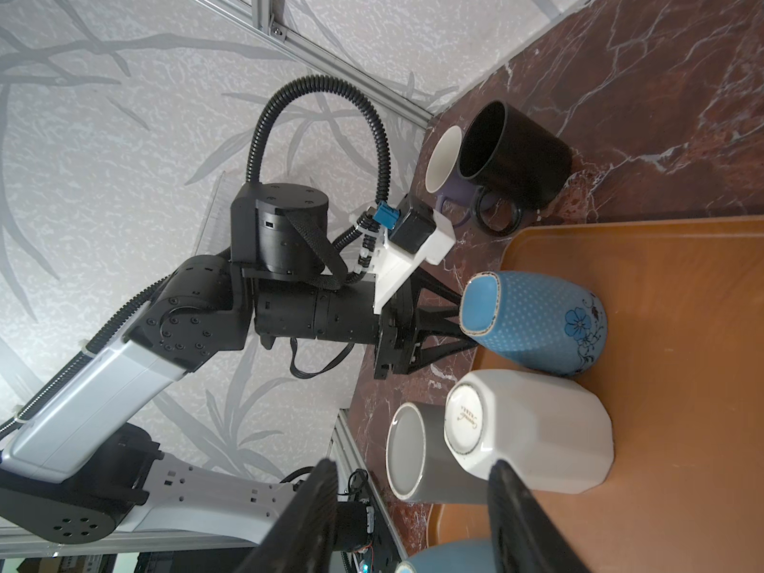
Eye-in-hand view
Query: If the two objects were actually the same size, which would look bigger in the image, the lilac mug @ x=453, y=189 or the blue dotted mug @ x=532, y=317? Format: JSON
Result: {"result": "the blue dotted mug"}
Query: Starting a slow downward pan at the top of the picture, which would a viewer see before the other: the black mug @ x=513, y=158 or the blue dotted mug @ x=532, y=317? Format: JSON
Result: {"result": "the black mug"}
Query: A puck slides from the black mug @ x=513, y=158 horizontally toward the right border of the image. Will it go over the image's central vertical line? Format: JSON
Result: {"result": "no"}
